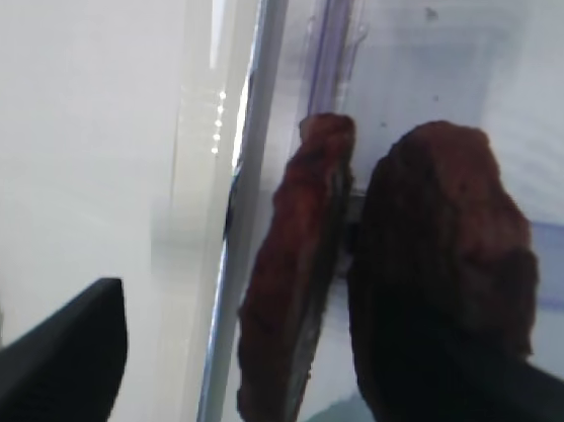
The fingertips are 0.072 metres off the table.
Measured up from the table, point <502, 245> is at 0.092 metres.
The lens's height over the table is 0.187 metres.
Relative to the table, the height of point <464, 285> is 0.093 metres.
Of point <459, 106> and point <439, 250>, point <459, 106> is lower.
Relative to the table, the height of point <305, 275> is 0.090 metres.
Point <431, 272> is 0.087 metres above the table.
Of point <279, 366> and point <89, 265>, point <279, 366> is higher.
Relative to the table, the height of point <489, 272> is 0.094 metres.
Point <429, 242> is 0.083 metres above the table.
